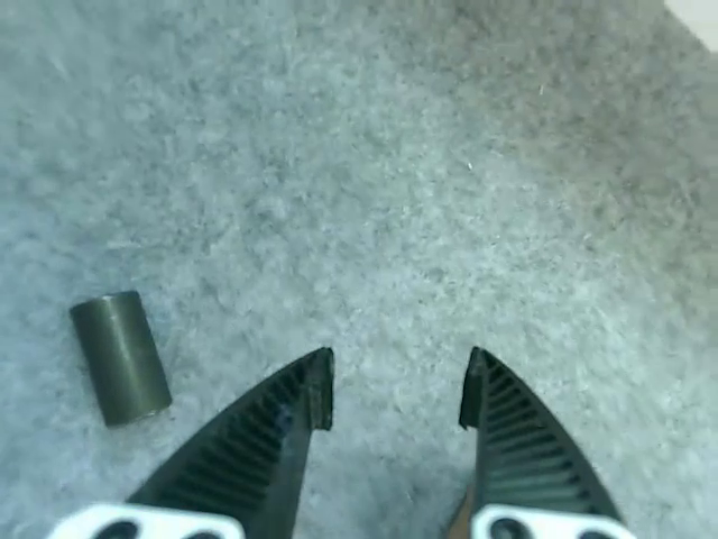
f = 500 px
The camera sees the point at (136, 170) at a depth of 154 millimetres.
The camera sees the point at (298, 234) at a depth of 165 millimetres.
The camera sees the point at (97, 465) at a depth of 145 millimetres.
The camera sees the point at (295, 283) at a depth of 163 millimetres.
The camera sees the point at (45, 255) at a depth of 146 millimetres.
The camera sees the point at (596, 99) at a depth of 199 millimetres.
